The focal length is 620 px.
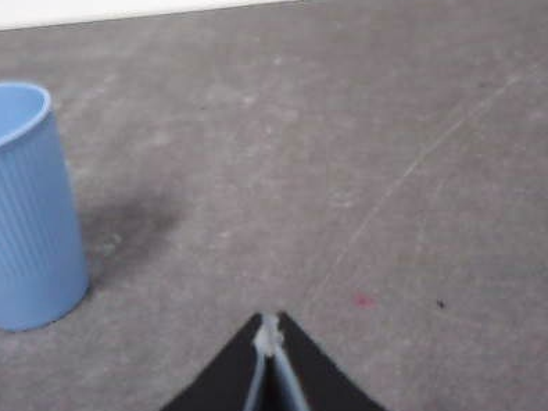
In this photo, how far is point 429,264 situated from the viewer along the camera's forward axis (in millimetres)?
322

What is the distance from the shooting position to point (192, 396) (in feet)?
0.304

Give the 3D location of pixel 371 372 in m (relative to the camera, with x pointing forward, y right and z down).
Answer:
(0.269, 0.042, 0.072)

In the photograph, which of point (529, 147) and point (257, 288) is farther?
point (529, 147)

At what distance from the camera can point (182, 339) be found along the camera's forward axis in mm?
302

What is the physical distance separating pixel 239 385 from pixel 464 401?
183 millimetres

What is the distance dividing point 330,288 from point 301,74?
0.282m

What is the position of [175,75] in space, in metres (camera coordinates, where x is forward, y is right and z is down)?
(0.590, -0.093, -0.123)

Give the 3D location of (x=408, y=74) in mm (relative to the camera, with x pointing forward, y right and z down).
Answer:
(519, 111, -109)

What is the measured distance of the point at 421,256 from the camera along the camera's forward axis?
1.075 feet

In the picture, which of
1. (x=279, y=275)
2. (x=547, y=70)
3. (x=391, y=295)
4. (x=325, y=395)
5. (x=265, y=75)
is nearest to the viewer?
(x=325, y=395)

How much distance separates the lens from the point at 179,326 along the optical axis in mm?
310

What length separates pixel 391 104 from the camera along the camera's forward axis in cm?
47.7

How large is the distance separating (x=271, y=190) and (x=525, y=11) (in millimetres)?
356

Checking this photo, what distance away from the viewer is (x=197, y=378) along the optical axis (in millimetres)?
99

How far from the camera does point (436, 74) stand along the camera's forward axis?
51.1 cm

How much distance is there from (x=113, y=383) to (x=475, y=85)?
1.146 feet

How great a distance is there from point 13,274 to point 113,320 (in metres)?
0.055

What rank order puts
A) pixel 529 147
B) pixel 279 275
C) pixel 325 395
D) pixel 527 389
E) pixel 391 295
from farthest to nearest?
pixel 529 147 > pixel 279 275 > pixel 391 295 > pixel 527 389 > pixel 325 395

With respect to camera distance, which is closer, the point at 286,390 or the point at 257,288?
the point at 286,390

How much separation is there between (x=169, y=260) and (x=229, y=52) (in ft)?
1.070

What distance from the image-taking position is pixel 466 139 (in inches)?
16.52

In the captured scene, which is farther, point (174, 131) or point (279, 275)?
point (174, 131)
